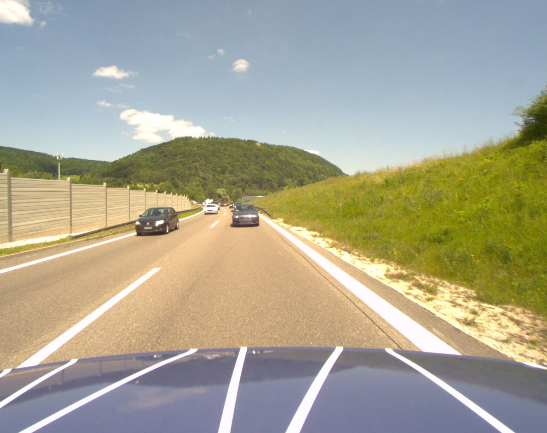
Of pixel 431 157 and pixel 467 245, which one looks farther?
pixel 431 157

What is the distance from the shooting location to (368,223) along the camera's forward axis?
13.1 m

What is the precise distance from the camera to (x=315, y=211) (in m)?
24.7

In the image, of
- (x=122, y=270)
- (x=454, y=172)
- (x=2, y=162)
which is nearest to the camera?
(x=122, y=270)

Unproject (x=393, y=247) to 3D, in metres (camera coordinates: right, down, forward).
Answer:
(3.79, 0.98, 9.70)

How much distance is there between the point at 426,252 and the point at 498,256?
6.35ft

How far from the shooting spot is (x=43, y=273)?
6.92m

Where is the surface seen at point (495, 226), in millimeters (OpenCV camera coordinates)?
(5932, 254, 8407)

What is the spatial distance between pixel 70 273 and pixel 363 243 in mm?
9258

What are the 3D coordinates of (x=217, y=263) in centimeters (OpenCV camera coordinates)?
(-160, 128, 777)

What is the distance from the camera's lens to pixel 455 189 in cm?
1451

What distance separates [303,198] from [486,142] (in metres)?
18.3

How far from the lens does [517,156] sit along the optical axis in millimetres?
14016

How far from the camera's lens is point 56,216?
44.2 feet

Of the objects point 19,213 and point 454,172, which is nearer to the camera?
point 19,213

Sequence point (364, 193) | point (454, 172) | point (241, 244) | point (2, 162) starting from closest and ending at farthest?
1. point (241, 244)
2. point (454, 172)
3. point (364, 193)
4. point (2, 162)

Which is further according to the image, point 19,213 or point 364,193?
point 364,193

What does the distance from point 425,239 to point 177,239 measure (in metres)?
9.93

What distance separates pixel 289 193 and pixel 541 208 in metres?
46.0

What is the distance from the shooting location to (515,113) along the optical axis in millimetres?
16949

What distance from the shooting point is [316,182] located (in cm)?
4519

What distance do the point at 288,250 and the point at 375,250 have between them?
2.65 meters

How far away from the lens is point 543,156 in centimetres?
1196
